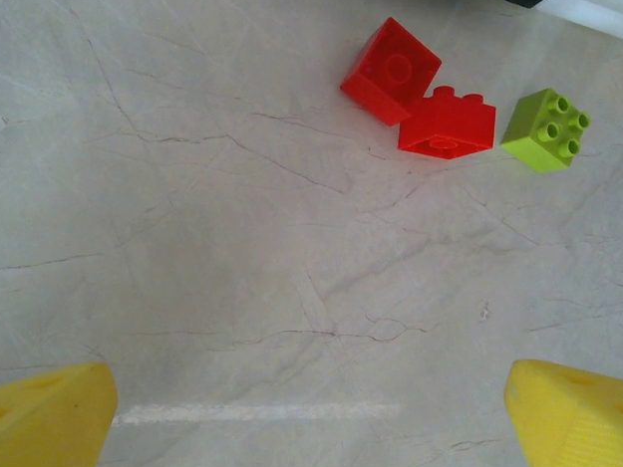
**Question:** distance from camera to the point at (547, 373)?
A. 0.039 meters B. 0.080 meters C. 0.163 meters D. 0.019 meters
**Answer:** B

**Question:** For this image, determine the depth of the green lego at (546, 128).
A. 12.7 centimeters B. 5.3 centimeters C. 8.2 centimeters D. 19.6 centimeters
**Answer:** D

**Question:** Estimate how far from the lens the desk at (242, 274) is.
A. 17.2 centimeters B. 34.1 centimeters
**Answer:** A

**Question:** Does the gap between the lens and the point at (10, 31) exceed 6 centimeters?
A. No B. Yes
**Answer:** B

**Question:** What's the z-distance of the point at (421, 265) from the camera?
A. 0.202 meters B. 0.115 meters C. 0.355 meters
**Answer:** A

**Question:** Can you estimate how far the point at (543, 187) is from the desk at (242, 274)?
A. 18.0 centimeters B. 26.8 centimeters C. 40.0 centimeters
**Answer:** A

